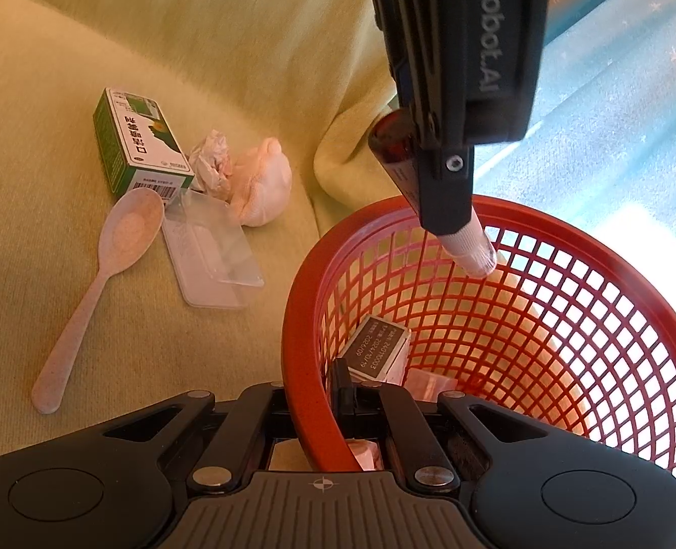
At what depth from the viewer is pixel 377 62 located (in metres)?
0.494

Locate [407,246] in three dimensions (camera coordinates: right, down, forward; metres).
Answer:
(0.032, -0.013, 0.174)

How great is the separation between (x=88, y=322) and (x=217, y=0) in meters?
0.427

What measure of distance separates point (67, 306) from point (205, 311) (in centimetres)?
9.5

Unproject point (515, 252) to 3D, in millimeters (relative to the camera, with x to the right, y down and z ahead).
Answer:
(113, -14, 225)

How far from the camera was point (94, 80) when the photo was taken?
0.276m

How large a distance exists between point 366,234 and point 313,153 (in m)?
0.444

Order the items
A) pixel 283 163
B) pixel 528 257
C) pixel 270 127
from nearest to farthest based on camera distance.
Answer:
pixel 528 257, pixel 283 163, pixel 270 127

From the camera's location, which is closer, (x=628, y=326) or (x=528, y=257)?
(x=628, y=326)

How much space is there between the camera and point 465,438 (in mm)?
72

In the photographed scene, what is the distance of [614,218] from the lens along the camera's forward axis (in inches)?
17.58

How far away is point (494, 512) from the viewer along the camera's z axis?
1.86 inches

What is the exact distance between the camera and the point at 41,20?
0.248m

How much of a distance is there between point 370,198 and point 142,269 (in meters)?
0.307

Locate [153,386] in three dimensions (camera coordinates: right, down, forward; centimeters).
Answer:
(-9.3, 5.7, 17.2)

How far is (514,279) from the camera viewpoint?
0.237 metres

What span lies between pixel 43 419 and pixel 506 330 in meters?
0.257

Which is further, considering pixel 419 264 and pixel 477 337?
pixel 477 337

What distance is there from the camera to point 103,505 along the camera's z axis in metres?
0.043

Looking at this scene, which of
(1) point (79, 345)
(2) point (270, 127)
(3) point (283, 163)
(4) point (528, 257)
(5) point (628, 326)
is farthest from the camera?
(2) point (270, 127)

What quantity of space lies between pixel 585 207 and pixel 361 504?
0.530 metres

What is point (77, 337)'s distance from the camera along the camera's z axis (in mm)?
148

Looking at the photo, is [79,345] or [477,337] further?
[477,337]
